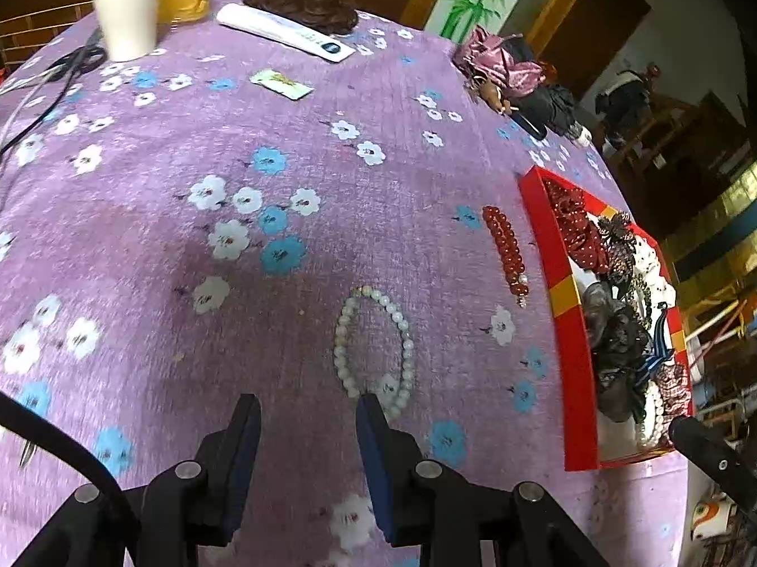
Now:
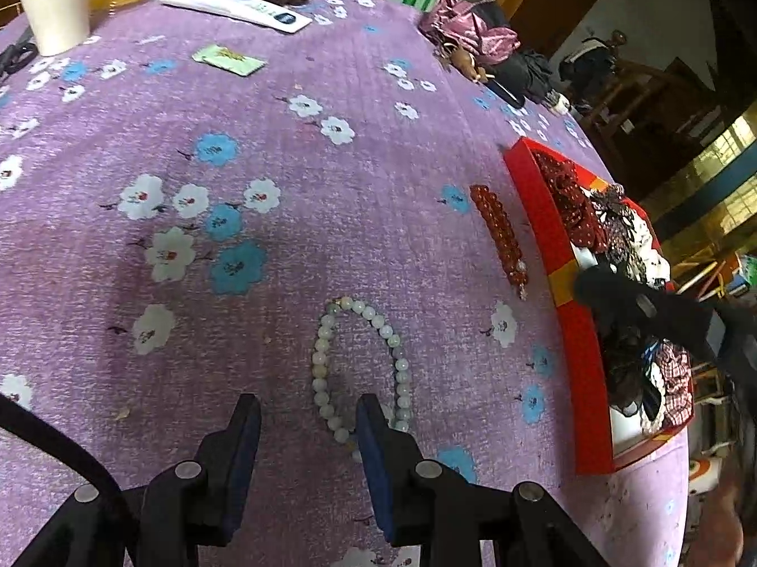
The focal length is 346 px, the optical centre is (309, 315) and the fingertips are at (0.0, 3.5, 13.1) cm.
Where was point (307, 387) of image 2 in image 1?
[330, 352]
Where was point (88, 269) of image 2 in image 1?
[161, 242]
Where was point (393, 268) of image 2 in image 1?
[407, 268]
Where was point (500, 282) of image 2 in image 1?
[502, 290]
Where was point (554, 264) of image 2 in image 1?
[554, 279]
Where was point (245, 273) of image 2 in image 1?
[288, 260]
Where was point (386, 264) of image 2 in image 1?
[403, 264]
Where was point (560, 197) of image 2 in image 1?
[564, 220]
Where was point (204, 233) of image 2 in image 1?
[257, 227]
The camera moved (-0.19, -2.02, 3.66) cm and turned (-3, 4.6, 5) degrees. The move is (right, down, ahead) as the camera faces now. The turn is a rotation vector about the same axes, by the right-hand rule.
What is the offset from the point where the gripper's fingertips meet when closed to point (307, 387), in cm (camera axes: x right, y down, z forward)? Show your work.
Same point in image 1: (330, 352)
Lens distortion: small
Corrected for the turn = (330, 352) rotated by (3, -4.6, -5) degrees = (305, 333)
Parallax in y = 333 - 387 = -54 px
Pixels from centre = 333 - 315 = 18 px
Depth = (focal length · move down - pixels from centre · move ahead) / parallax = (346 · (-2.02) - 18 · 3.66) / (-54) = (-698.92 - 65.88) / (-54) = -764.8 / (-54) = 14.2 cm
Right of the camera = (x - centre x) · depth / focal length = (307 - 309) · 14.2 / 346 = -0.1 cm
Down from the camera = (y - centre y) · depth / focal length = (387 - 315) · 14.2 / 346 = 3.0 cm
Offset = (right, down, depth) - fingertips = (-0.1, 3.0, 14.2) - (0.0, 3.5, 13.1) = (-0.1, -0.5, 1.1) cm
Would closing now pinch that exact spot? maybe
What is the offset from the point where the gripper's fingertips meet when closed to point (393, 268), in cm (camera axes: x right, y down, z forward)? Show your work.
Same point in image 1: (407, 268)
Lens distortion: small
Corrected for the turn = (407, 268) rotated by (3, -4.6, -5) degrees = (373, 243)
Parallax in y = 243 - 268 = -25 px
Pixels from centre = 243 - 315 = -72 px
Depth = (focal length · move down - pixels from centre · move ahead) / parallax = (346 · (-2.02) - (-72) · 3.66) / (-25) = (-698.92 - (-263.52)) / (-25) = -435.4 / (-25) = 17.4 cm
Right of the camera = (x - centre x) · depth / focal length = (393 - 309) · 17.4 / 346 = 4.2 cm
Down from the camera = (y - centre y) · depth / focal length = (268 - 315) · 17.4 / 346 = -2.4 cm
Offset = (right, down, depth) - fingertips = (4.2, -2.4, 17.4) - (0.0, 3.5, 13.1) = (4.2, -5.9, 4.3) cm
Would closing now pinch that exact spot? no
